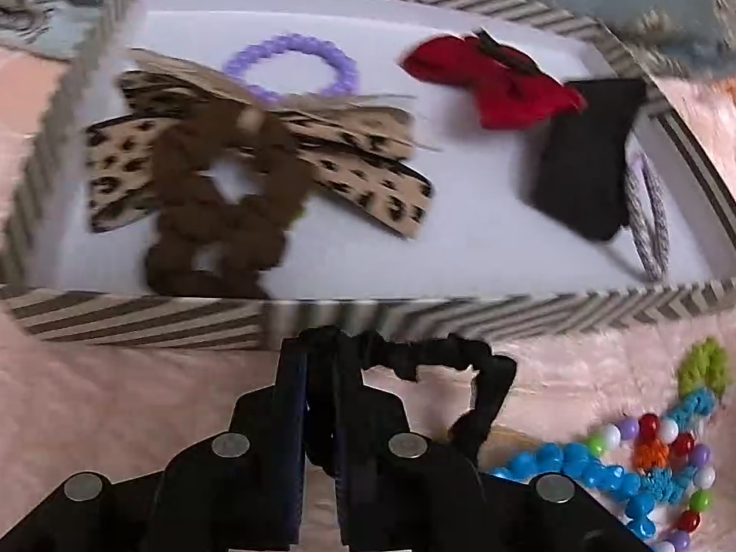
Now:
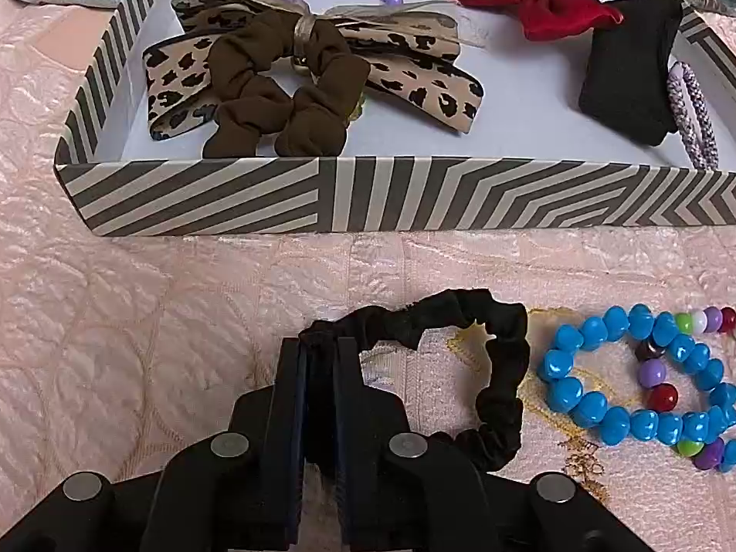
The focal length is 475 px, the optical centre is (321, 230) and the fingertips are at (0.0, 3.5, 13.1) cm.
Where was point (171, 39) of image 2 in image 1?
[113, 120]
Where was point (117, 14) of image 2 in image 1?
[60, 83]
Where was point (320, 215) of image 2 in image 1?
[260, 340]
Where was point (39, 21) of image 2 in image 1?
out of view
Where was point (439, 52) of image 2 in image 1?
[389, 153]
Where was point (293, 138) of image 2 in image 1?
[232, 265]
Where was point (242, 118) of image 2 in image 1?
[183, 230]
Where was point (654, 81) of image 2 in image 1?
[610, 172]
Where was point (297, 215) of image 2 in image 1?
[237, 339]
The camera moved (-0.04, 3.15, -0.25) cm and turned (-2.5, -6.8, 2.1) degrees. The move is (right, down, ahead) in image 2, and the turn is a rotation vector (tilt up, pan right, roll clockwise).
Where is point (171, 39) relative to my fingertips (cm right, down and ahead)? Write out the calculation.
In image 1: (113, 120)
Lens distortion: too large to triangulate
Estimated depth ≈ 18.0 cm
Right of the camera ≈ -6.3 cm
Down from the camera ≈ -8.0 cm
From the fingertips = (right, down, depth) - fingertips = (-6.3, -8.0, 18.0) - (0.0, 3.5, 13.1) = (-6.3, -11.5, 4.9) cm
Between the fingers? no
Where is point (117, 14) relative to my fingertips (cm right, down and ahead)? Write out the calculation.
In image 1: (60, 83)
Lens distortion: too large to triangulate
Estimated depth ≈ 17.1 cm
Right of the camera ≈ -8.6 cm
Down from the camera ≈ -9.1 cm
From the fingertips = (right, down, depth) - fingertips = (-8.6, -9.1, 17.1) - (0.0, 3.5, 13.1) = (-8.6, -12.6, 4.0) cm
Between the fingers? no
